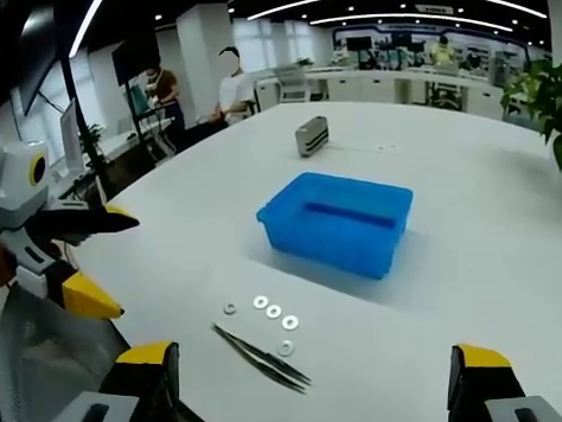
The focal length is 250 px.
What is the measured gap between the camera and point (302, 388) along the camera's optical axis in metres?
0.175

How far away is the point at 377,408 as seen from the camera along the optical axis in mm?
143

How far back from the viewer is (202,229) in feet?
1.333

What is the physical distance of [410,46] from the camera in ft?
11.878

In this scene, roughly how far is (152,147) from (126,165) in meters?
0.540

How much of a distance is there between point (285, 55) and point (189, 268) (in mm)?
5771

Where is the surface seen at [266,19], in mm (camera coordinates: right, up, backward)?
(-463, 4055, -4176)

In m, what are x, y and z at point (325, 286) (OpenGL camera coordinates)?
(0.048, -0.083, -0.263)

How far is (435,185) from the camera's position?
14.88 inches

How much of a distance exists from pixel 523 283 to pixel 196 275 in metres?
0.421

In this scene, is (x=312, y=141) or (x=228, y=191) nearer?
(x=228, y=191)

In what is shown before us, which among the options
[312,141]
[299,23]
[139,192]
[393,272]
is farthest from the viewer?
[299,23]

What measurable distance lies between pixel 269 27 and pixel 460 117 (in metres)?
5.174

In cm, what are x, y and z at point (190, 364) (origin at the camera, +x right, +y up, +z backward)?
(-9.8, -15.3, -21.0)

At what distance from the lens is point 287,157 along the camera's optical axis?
58.7cm

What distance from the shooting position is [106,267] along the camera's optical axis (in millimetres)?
378

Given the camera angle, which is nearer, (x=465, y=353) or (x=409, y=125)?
(x=465, y=353)

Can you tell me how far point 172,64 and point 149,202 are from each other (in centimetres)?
411.7

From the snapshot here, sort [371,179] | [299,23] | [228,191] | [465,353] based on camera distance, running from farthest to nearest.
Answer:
[299,23], [228,191], [371,179], [465,353]

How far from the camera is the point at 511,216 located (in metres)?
0.271

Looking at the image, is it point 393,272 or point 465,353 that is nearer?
point 465,353

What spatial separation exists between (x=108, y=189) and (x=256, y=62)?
15.228 feet

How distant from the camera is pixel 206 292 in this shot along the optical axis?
0.952 ft
